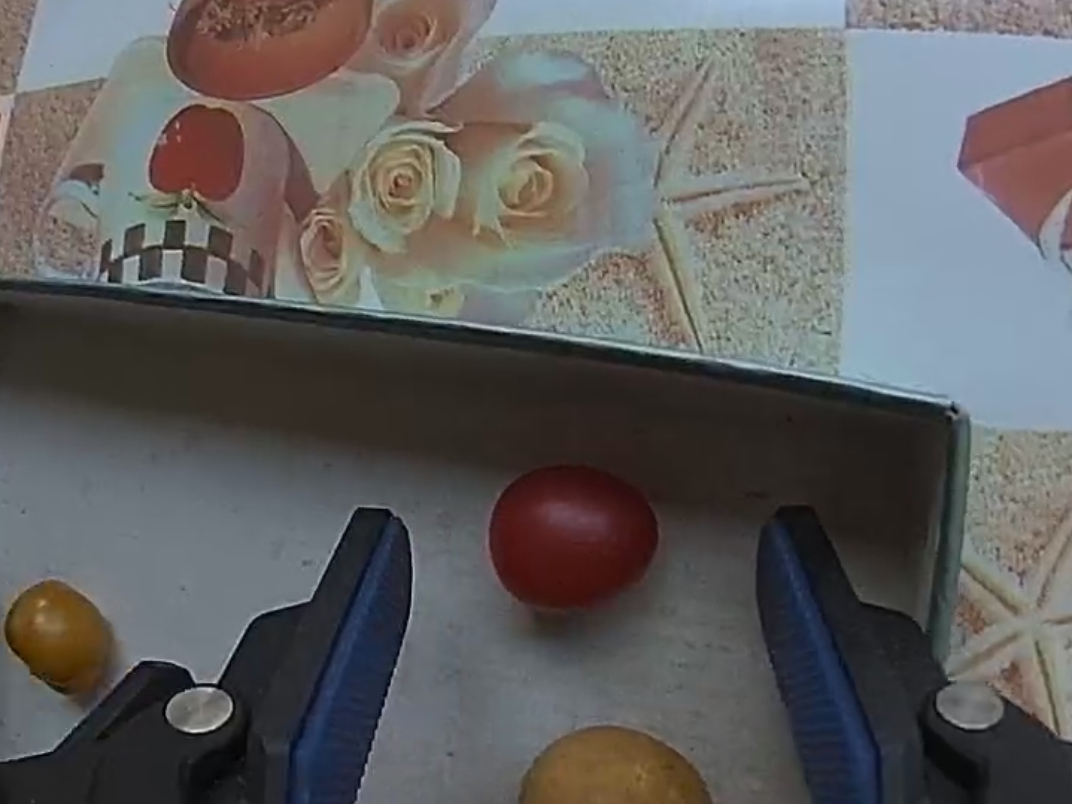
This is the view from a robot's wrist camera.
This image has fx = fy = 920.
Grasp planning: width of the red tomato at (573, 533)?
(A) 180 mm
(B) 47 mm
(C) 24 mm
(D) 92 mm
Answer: C
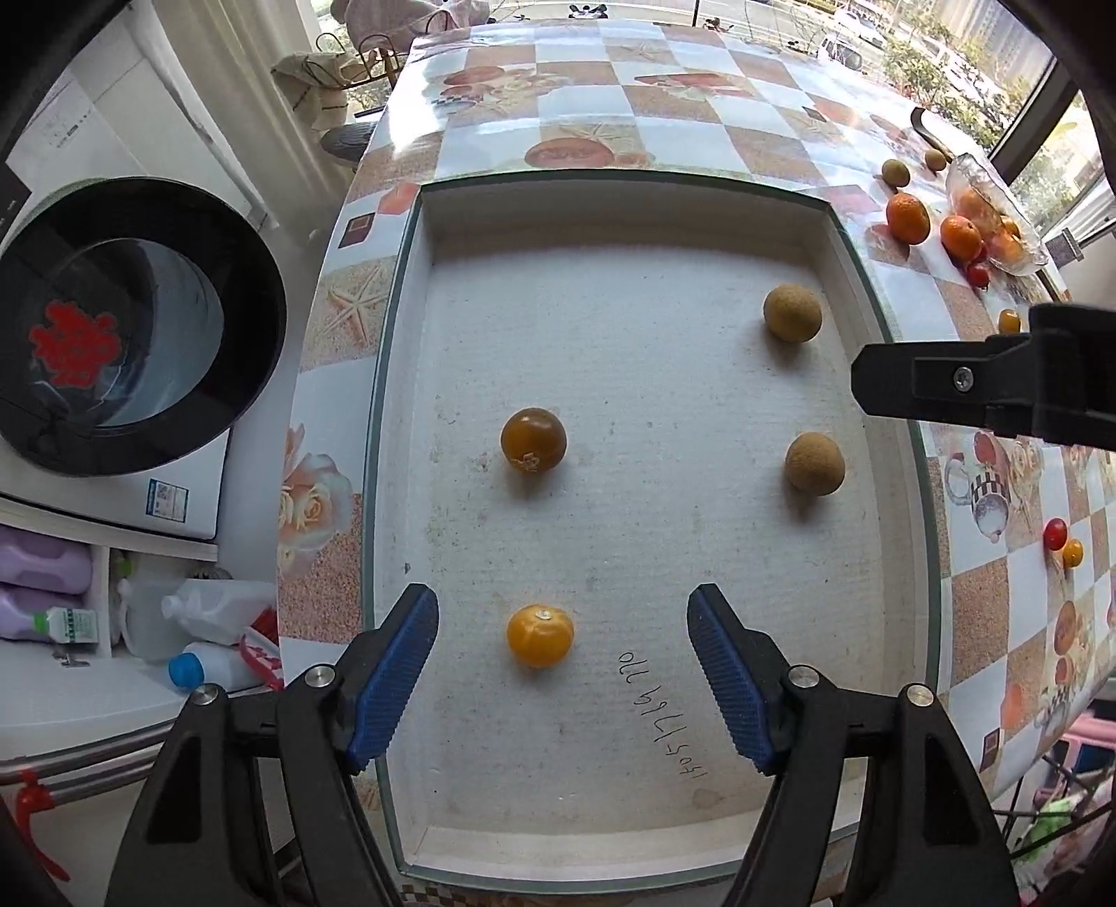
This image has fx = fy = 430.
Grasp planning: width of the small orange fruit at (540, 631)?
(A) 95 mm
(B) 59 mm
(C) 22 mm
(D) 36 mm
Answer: C
